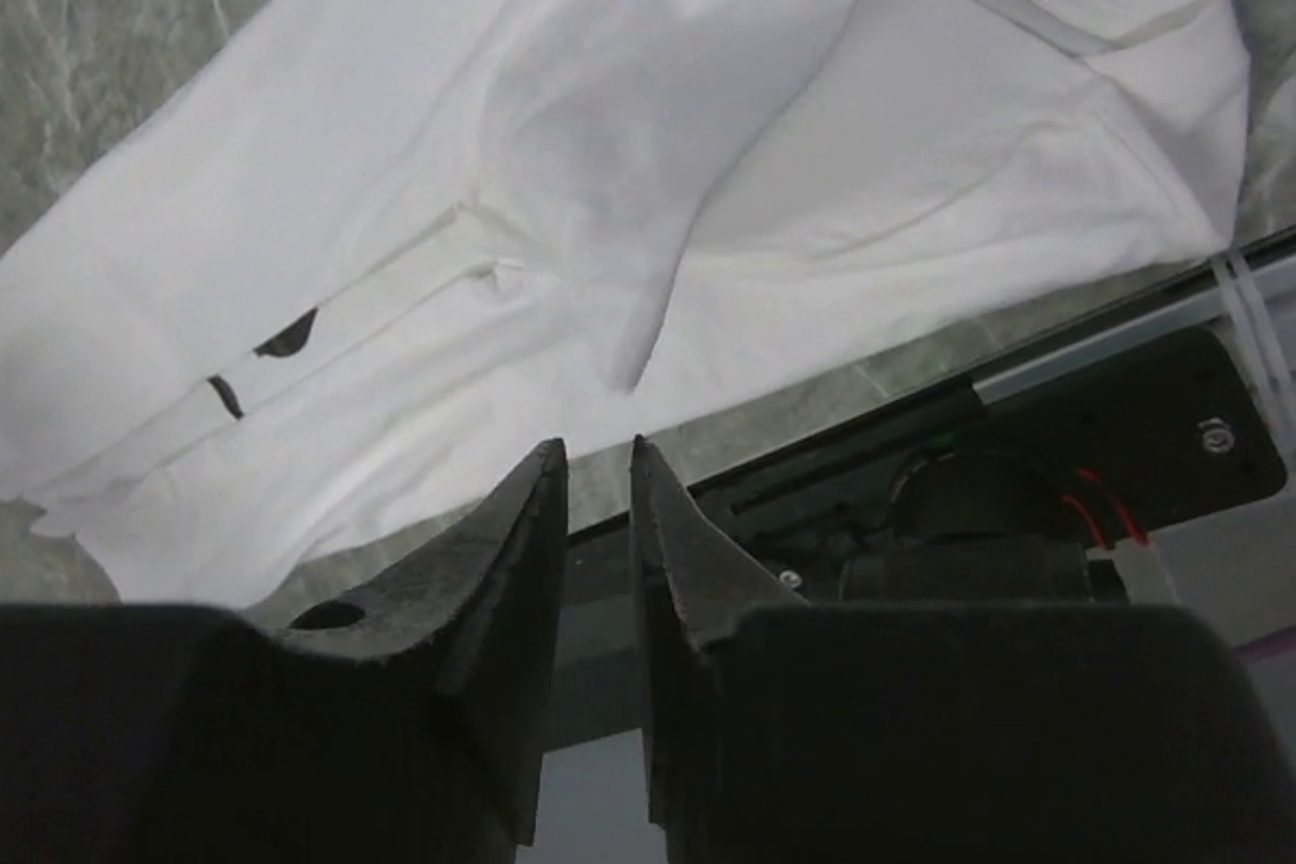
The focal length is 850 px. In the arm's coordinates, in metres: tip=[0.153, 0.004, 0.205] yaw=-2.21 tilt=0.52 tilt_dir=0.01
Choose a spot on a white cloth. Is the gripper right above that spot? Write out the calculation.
White cloth: at (1009, 139)
Spot straight below the gripper: (792, 178)
Offset right in the image ≈ 0.072 m
Offset up in the image ≈ 0.020 m
Image right, in the arm's axes = (cos(yaw), sin(yaw)) = (cos(-2.21), sin(-2.21)) = (-0.597, -0.803)
Image up, in the arm's axes = (-sin(yaw), cos(yaw)) = (0.803, -0.597)
Move = offset right × image right + offset up × image up = 0.072 × (-0.597, -0.803) + 0.020 × (0.803, -0.597) = (-0.027, -0.070) m
Target = tip + move = (0.153, 0.004) + (-0.027, -0.070) = (0.126, -0.066) m
Length of the move = √((-0.027)² + (-0.070)²) = 0.075 m
Lined up (within 0.02 m)? 0.075 ≥ 0.02, so no
